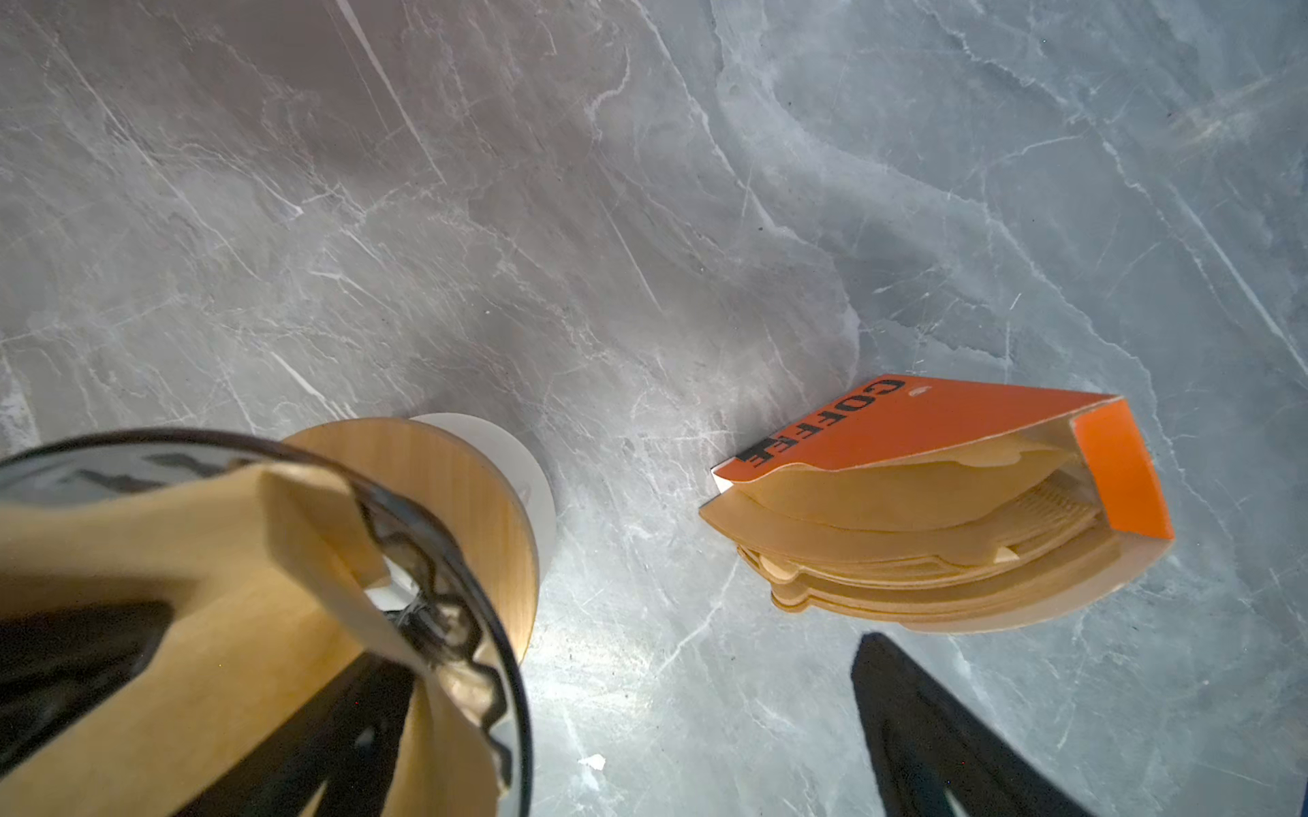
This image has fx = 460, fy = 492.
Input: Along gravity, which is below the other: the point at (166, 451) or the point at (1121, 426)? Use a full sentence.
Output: Of the point at (166, 451) and the point at (1121, 426), the point at (1121, 426) is lower.
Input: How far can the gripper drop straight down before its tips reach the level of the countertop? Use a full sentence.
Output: To bring its tips level with the countertop, the hand must descend 0.149 m.
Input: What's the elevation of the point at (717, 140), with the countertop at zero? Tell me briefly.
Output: The point at (717, 140) is 0.000 m above the countertop.
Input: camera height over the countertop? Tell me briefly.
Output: The camera is 0.243 m above the countertop.
